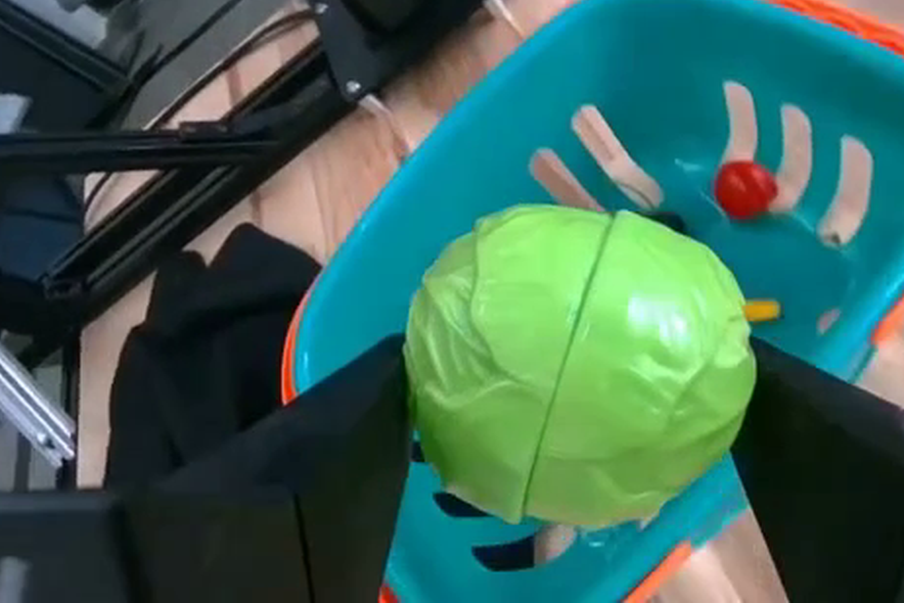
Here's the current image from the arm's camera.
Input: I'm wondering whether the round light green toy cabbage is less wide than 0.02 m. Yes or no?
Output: no
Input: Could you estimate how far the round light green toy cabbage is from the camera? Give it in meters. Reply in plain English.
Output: About 0.080 m.
